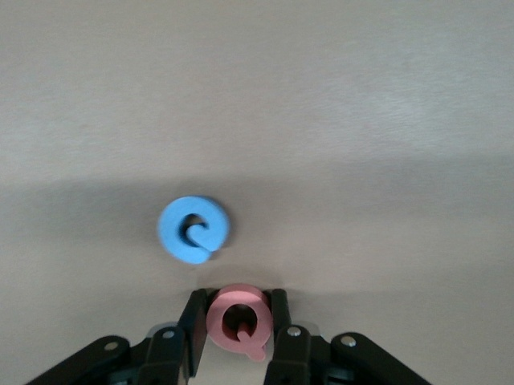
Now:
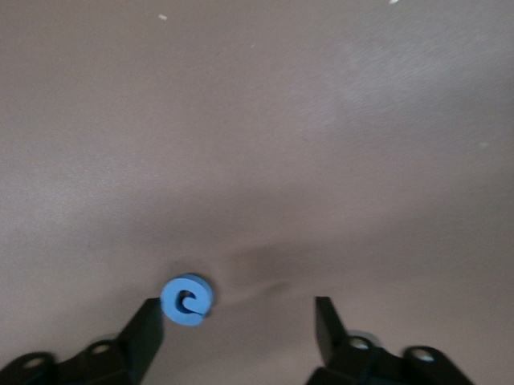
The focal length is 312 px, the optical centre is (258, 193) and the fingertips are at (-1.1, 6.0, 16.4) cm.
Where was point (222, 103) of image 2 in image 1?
out of view
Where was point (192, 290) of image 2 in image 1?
[206, 216]
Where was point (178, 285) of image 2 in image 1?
[189, 206]
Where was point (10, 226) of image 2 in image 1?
out of view
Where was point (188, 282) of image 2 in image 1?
[202, 205]
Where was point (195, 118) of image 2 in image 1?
out of view
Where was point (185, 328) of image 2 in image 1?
[181, 266]
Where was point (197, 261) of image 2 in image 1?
[211, 182]
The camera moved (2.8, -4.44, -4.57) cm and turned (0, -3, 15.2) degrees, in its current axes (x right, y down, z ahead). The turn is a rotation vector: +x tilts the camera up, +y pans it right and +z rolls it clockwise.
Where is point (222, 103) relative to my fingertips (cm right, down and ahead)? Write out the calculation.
Same point in image 1: out of view, so can't triangulate
Depth ≈ 18.7 cm
Right of the camera = (x - centre x) × depth / focal length = (222 - 258) × 18.7 / 312 = -2.2 cm
Down from the camera = (y - centre y) × depth / focal length = (103 - 193) × 18.7 / 312 = -5.4 cm
Offset = (right, down, depth) - fingertips = (-2.2, -5.4, 18.7) - (-1.1, 6.0, 16.4) = (-1.1, -11.4, 2.3) cm
Would closing now pinch that exact spot? no
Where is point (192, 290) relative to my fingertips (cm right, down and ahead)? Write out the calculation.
Same point in image 1: (206, 216)
Lens distortion: small
Corrected for the turn = (206, 216) rotated by (0, 3, -15.2) degrees = (230, 226)
Shift in y = 226 - 290 = -64 px
Pixels from centre = 226 - 193 = 33 px
Depth = (focal length × move down - pixels from centre × move ahead) / shift = (312 × (-4.44) - 33 × (-4.57)) / (-64) = (-1385.28 - (-150.81)) / (-64) = -1234.47 / (-64) = 19.3 cm
Right of the camera = (x - centre x) × depth / focal length = (192 - 258) × 19.3 / 312 = -4.1 cm
Down from the camera = (y - centre y) × depth / focal length = (290 - 193) × 19.3 / 312 = 6.0 cm
Offset = (right, down, depth) - fingertips = (-4.1, 6.0, 19.3) - (-1.1, 6.0, 16.4) = (-3.0, 0.0, 2.9) cm
Would closing now pinch that exact spot? no
